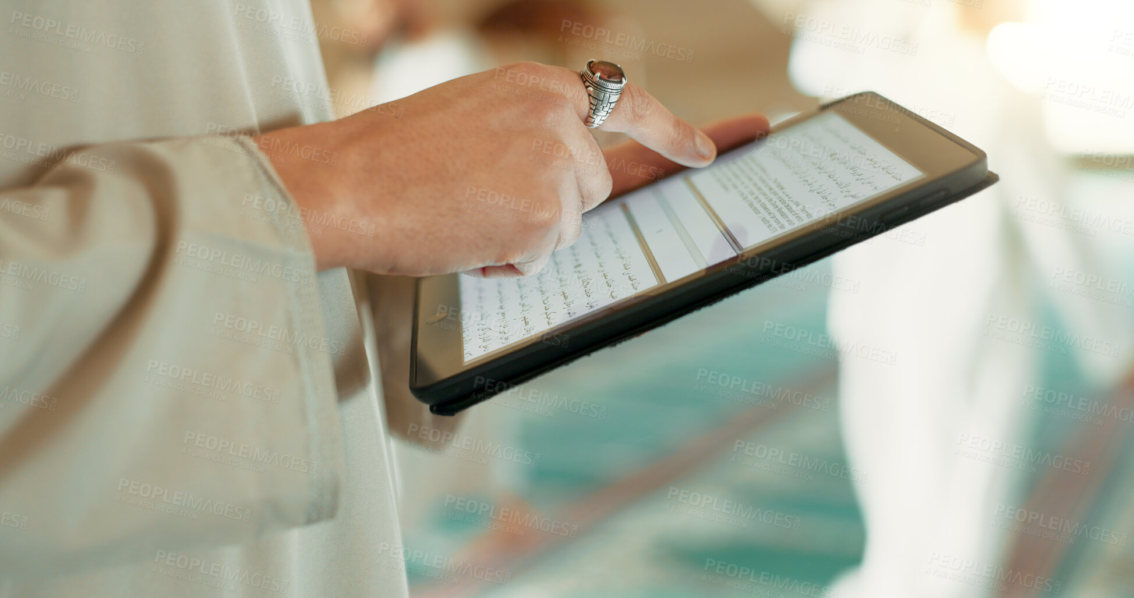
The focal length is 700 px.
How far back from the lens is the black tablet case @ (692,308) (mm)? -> Estimated at 245 mm.
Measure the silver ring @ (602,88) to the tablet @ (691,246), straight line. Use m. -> Around 0.071 m, point to point.
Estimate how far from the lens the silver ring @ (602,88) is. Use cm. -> Roughly 23.0 cm.
